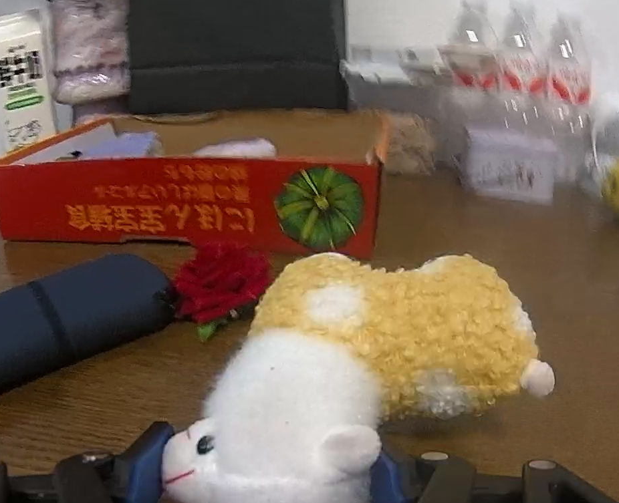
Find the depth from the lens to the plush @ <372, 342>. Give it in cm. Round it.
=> 14 cm from the camera.
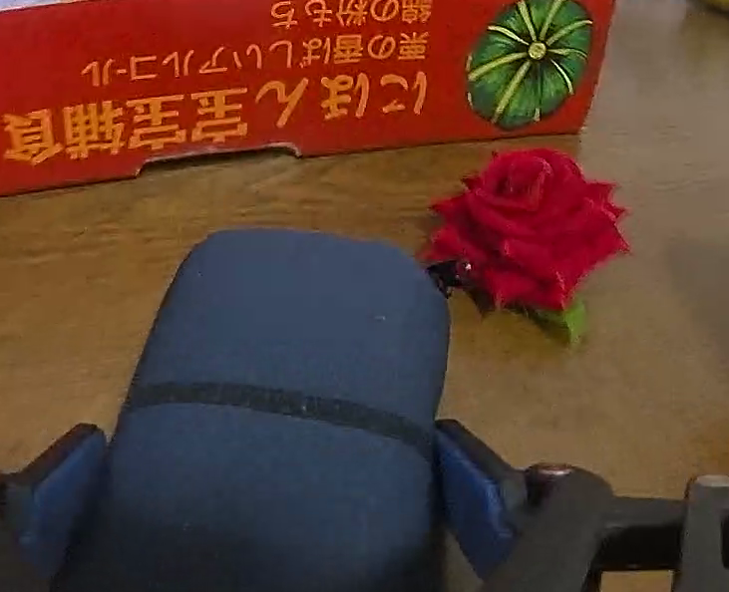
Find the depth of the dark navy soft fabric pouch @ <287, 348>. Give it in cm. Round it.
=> 15 cm from the camera.
